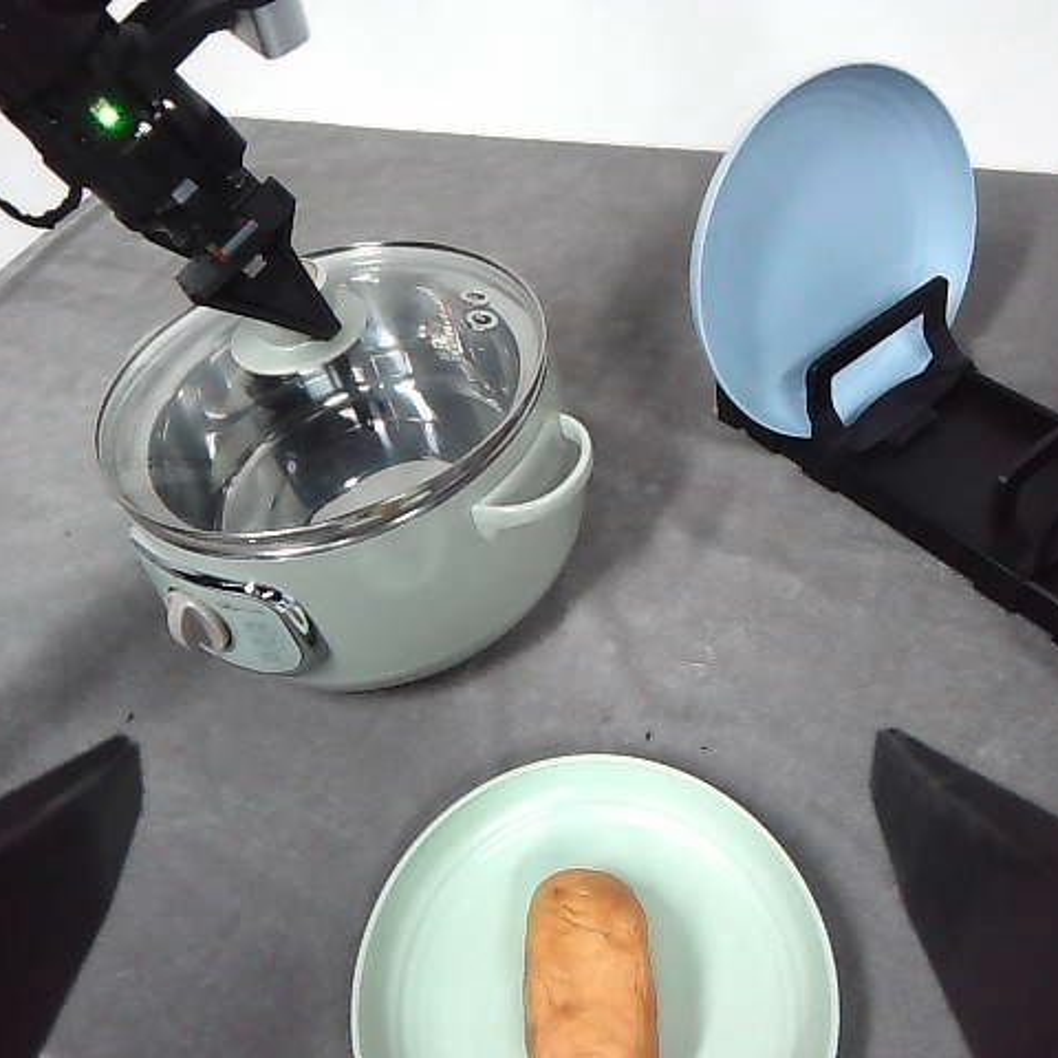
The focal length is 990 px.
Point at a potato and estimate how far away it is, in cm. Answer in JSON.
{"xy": [591, 1008], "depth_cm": 37.7}
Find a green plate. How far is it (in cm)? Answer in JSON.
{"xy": [743, 964], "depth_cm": 42.0}
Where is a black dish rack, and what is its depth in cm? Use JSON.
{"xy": [995, 494], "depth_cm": 48.6}
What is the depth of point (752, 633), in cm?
53.1
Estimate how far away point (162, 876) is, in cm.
50.7
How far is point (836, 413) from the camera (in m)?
0.57
